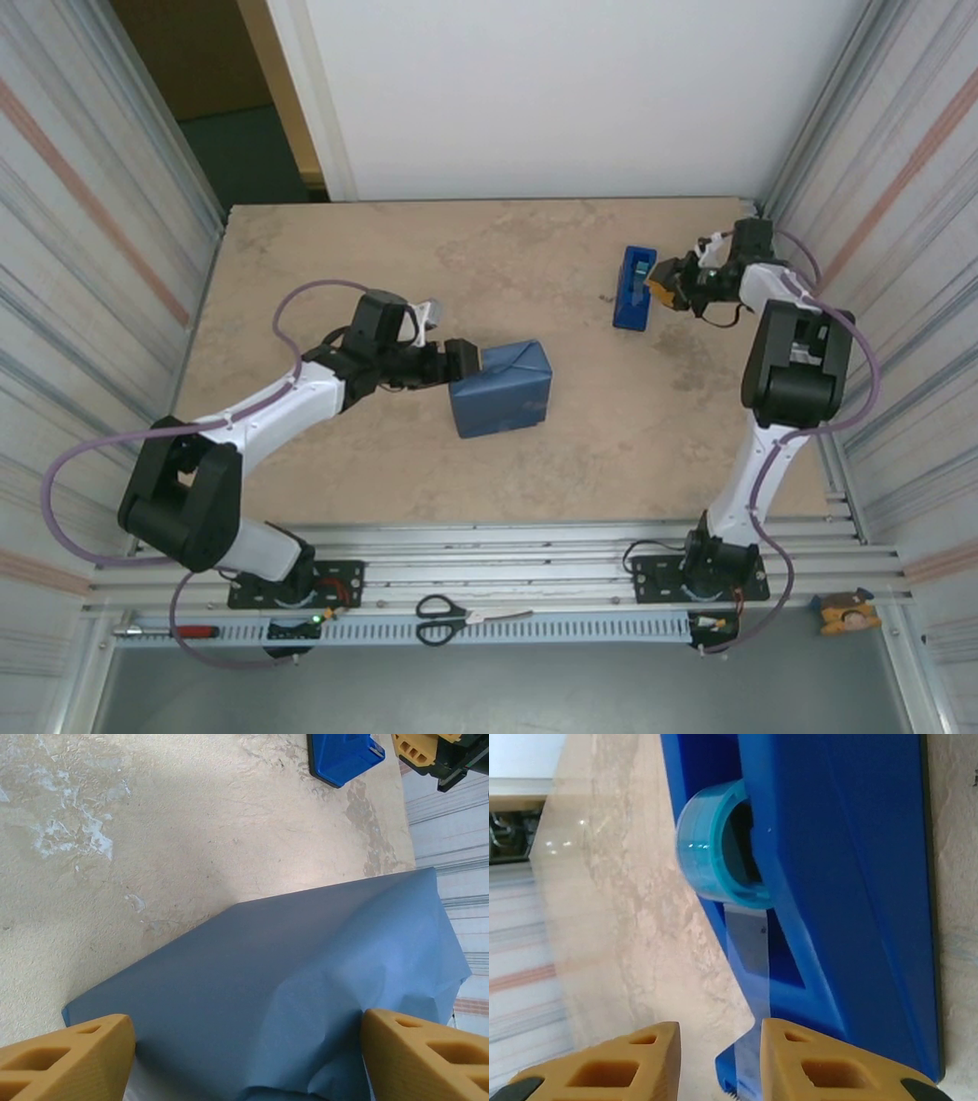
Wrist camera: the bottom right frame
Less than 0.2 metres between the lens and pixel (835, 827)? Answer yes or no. Yes
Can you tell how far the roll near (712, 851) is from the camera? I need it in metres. Roughly 0.093 metres
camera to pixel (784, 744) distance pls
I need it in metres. Roughly 0.084 metres
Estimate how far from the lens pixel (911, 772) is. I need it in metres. Roughly 0.112 metres
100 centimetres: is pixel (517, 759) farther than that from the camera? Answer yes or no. No
